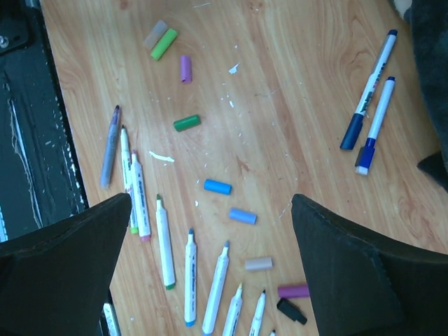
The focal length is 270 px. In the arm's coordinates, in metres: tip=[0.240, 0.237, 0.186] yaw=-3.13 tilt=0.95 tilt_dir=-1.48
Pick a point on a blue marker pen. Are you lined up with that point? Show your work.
Blue marker pen: pixel (367, 150)
Spot straight below the gripper: (233, 193)
Error right in the image: about 0.146 m
Error up in the image: about 0.046 m
Image right, in the arm's axes = (cos(yaw), sin(yaw)) = (cos(-3.13), sin(-3.13)) = (-1.000, -0.012)
Image up, in the arm's axes = (-sin(yaw), cos(yaw)) = (0.012, -1.000)
Move = error right * image right + error up * image up = 0.146 * (-1.000, -0.012) + 0.046 * (0.012, -1.000) = (-0.145, -0.048) m
Target = tip + move = (0.240, 0.237) + (-0.145, -0.048) = (0.095, 0.189) m
Length of the move = sqrt((-0.145)^2 + (-0.048)^2) = 0.153 m
Lined up (within 0.02 m)? 0.153 >= 0.02, so no
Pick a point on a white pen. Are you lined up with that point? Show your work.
White pen: pixel (215, 294)
Spot straight below the gripper: (233, 193)
Error right in the image: about -0.020 m
Error up in the image: about -0.115 m
Image right, in the arm's axes = (cos(yaw), sin(yaw)) = (cos(-3.13), sin(-3.13)) = (-1.000, -0.012)
Image up, in the arm's axes = (-sin(yaw), cos(yaw)) = (0.012, -1.000)
Move = error right * image right + error up * image up = -0.020 * (-1.000, -0.012) + (-0.115) * (0.012, -1.000) = (0.019, 0.115) m
Target = tip + move = (0.240, 0.237) + (0.019, 0.115) = (0.259, 0.352) m
Length of the move = sqrt(0.019^2 + 0.115^2) = 0.117 m
Lined up (within 0.02 m)? 0.117 >= 0.02, so no
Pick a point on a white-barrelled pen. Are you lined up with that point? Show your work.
White-barrelled pen: pixel (235, 306)
Spot straight below the gripper: (233, 193)
Error right in the image: about 0.003 m
Error up in the image: about -0.126 m
Image right, in the arm's axes = (cos(yaw), sin(yaw)) = (cos(-3.13), sin(-3.13)) = (-1.000, -0.012)
Image up, in the arm's axes = (-sin(yaw), cos(yaw)) = (0.012, -1.000)
Move = error right * image right + error up * image up = 0.003 * (-1.000, -0.012) + (-0.126) * (0.012, -1.000) = (-0.005, 0.126) m
Target = tip + move = (0.240, 0.237) + (-0.005, 0.126) = (0.235, 0.363) m
Length of the move = sqrt((-0.005)^2 + 0.126^2) = 0.126 m
Lined up (within 0.02 m)? 0.126 >= 0.02, so no
